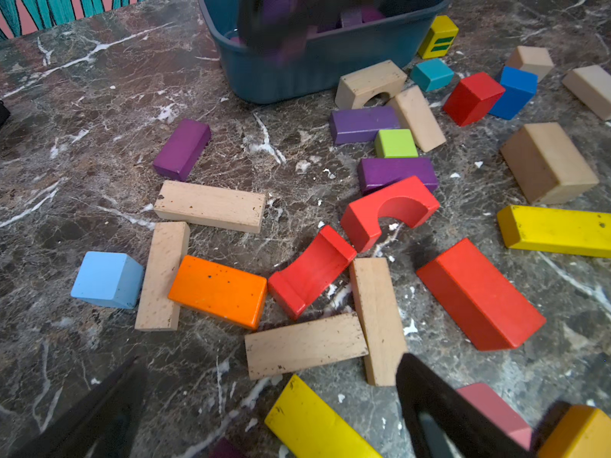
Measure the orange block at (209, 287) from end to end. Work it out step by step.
Physical size ≈ 6.0 cm
Endpoints: (176, 276), (263, 305)
Size in the image = √((263 − 176)² + (305 − 276)²) = 92 px
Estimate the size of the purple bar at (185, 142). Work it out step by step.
Physical size ≈ 6.0 cm
Endpoints: (165, 177), (198, 122)
Size in the image = √((198 − 165)² + (177 − 122)²) = 64 px
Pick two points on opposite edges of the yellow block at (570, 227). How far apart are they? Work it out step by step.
Physical size ≈ 3.2 cm
Endpoints: (568, 254), (572, 210)
Size in the image = √((572 − 568)² + (254 − 210)²) = 44 px
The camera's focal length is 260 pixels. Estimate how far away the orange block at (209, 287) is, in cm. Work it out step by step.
Distance = focal length × physical size / size in the image = 260 × 6.0 / 92 = 17.0 cm
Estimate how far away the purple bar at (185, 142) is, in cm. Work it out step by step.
Distance = focal length × physical size / size in the image = 260 × 6.0 / 64 = 24.4 cm
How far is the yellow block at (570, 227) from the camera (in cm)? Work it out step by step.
Distance = focal length × physical size / size in the image = 260 × 3.2 / 44 = 18.9 cm
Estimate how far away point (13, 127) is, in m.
0.278
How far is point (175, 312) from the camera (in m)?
0.178
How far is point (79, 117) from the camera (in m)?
0.282
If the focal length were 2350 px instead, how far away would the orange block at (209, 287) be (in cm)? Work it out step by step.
Distance = focal length × physical size / size in the image = 2350 × 6.0 / 92 = 153.3 cm
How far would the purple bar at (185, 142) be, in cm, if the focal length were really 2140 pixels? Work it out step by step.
Distance = focal length × physical size / size in the image = 2140 × 6.0 / 64 = 200.6 cm
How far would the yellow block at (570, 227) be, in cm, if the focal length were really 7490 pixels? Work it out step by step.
Distance = focal length × physical size / size in the image = 7490 × 3.2 / 44 = 544.7 cm
